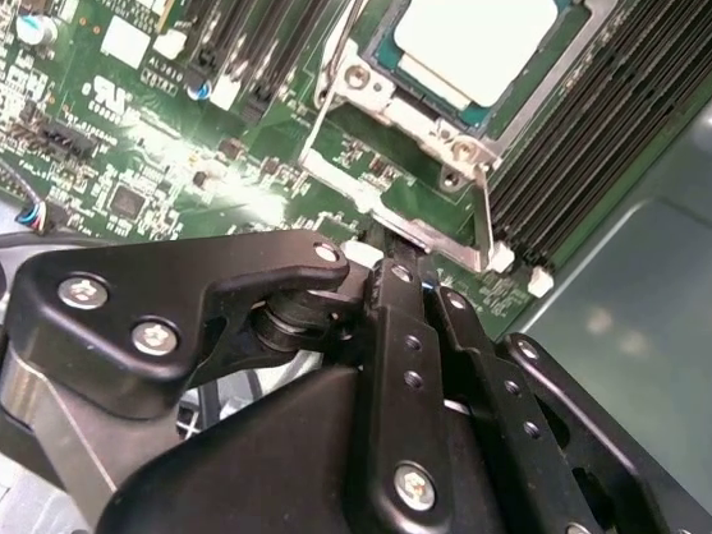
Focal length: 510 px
the surface at (106, 309) observed depth: 6.9 cm
spatial distance the cpu at (478, 22) to the thin lever rod at (483, 220): 6.9 cm
viewer distance to the cpu at (478, 22): 16.5 cm
measured depth of the surface at (244, 454): 6.3 cm
the thin lever rod at (483, 220) camera depth: 19.2 cm
